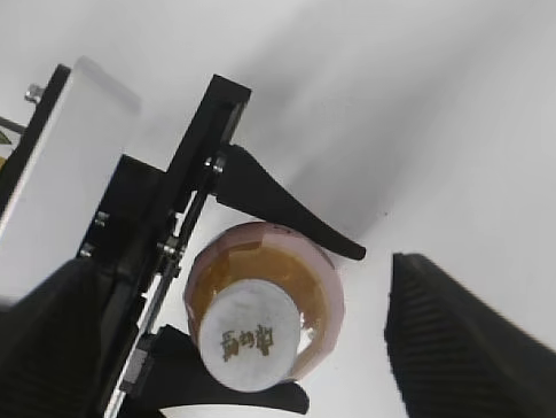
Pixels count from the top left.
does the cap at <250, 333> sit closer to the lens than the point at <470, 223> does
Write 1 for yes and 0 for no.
1
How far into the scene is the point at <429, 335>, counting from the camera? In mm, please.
101
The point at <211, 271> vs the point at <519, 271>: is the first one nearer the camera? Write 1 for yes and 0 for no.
1
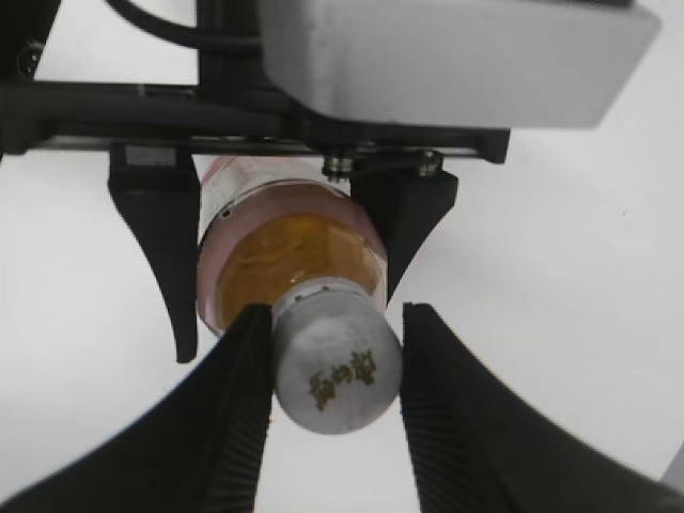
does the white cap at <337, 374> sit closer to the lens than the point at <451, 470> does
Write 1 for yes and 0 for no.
0
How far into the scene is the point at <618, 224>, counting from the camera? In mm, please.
381
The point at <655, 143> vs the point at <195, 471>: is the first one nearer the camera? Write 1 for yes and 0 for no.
0
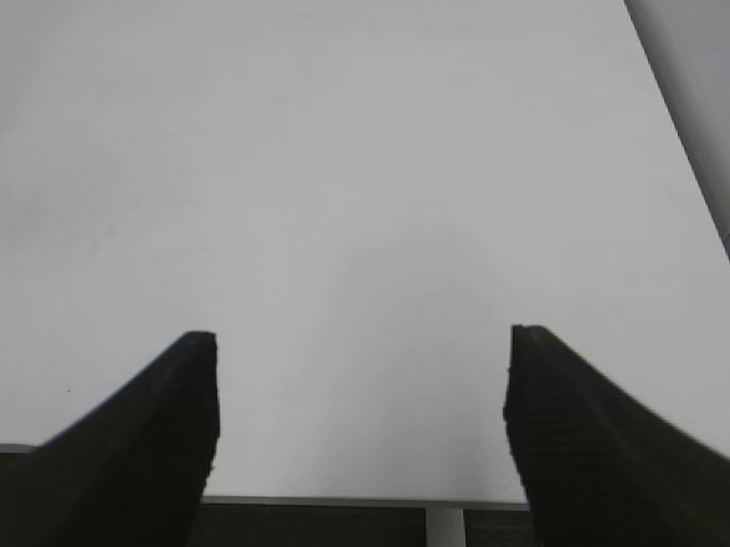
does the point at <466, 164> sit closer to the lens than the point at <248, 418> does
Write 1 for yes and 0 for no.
0
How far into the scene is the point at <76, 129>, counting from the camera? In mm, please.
482
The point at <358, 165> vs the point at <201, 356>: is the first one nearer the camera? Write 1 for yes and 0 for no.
0
